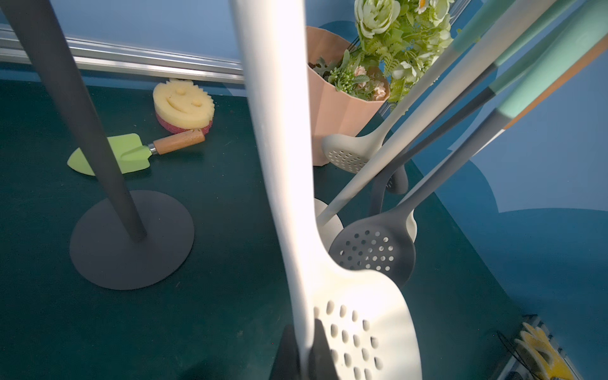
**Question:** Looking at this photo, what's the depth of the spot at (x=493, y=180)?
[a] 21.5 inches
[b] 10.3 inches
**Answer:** [a]

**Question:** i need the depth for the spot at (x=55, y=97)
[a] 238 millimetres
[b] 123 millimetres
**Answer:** [b]

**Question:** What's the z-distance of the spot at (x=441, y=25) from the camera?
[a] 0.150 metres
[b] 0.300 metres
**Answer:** [b]

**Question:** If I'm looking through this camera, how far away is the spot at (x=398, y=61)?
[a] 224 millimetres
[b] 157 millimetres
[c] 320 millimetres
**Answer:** [c]

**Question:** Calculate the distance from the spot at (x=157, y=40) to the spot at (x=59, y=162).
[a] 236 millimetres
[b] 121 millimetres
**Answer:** [a]

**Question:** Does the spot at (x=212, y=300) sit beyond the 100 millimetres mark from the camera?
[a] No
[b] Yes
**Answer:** [b]

